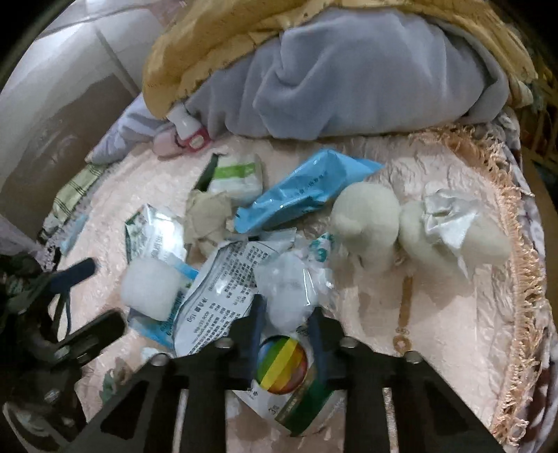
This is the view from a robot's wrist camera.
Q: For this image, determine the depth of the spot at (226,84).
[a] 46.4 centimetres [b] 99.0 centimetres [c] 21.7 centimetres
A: c
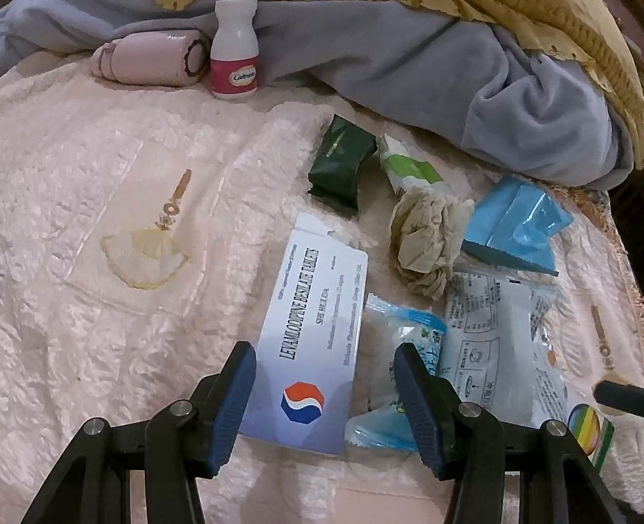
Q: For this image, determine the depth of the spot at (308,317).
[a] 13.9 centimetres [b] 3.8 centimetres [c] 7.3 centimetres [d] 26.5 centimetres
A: a
